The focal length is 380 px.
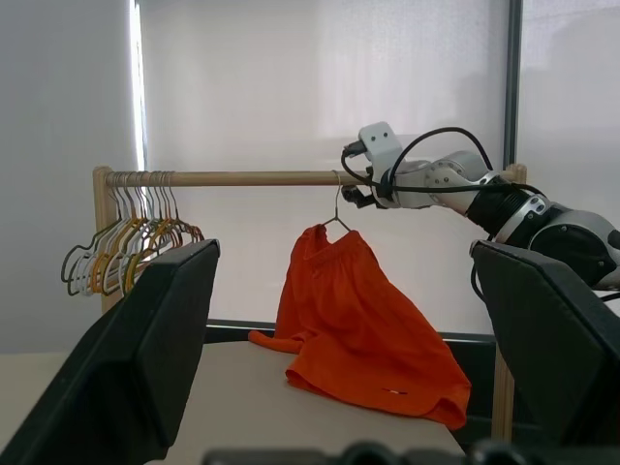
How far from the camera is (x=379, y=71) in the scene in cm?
98.5

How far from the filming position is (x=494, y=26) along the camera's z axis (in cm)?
94.5

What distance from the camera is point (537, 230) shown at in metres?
0.37

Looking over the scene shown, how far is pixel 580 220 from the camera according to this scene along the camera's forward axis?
339 mm

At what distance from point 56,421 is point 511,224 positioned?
0.41 metres

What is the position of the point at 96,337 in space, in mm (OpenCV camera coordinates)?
(-36, 18, 64)

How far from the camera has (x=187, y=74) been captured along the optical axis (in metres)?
1.02

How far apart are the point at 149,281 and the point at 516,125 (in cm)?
103.4

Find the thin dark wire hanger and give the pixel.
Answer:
(336, 208)

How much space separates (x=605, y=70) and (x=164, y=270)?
114.4 cm

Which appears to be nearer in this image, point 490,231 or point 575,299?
point 575,299

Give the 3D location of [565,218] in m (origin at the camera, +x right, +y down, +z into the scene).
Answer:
(0.234, -0.013, 0.350)

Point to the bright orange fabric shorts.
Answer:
(358, 328)

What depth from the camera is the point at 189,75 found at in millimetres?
1025

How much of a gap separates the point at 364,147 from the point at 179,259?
0.43 metres

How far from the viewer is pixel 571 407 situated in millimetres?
67

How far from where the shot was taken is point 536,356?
3.05 inches

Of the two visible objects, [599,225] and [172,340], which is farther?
[599,225]
